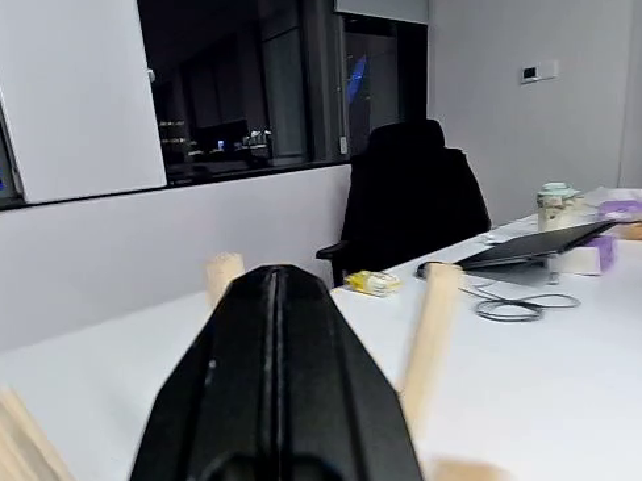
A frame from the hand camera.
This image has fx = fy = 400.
1. Can you tell how far the spot at pixel x=26, y=176 is from the camera? Tell me briefly.
I'd say 1.171 metres.
2. So how far is the spot at pixel x=600, y=368 from the spot at pixel x=26, y=176? Tell me briefly.
Looks like 1.459 metres.
3. Which is closer to where the photo was taken from, the spot at pixel x=600, y=368 or the spot at pixel x=600, y=275? Tell me briefly.
The closer one is the spot at pixel x=600, y=368.
4. I'd like the distance from the camera to the spot at pixel x=574, y=259. Tell me briefly.
It's roughly 0.878 metres from the lens.
5. Which one is farther, camera-wise: the spot at pixel x=567, y=295 or the spot at pixel x=586, y=385? Tell me briefly.
The spot at pixel x=567, y=295 lies farther out.
6. Can you measure the spot at pixel x=600, y=275 to the spot at pixel x=88, y=417? Tell me briefly.
About 0.964 metres, straight-line.
7. dist the spot at pixel x=574, y=259 to the spot at pixel x=567, y=295? Tell me briefly.
roughly 0.136 metres
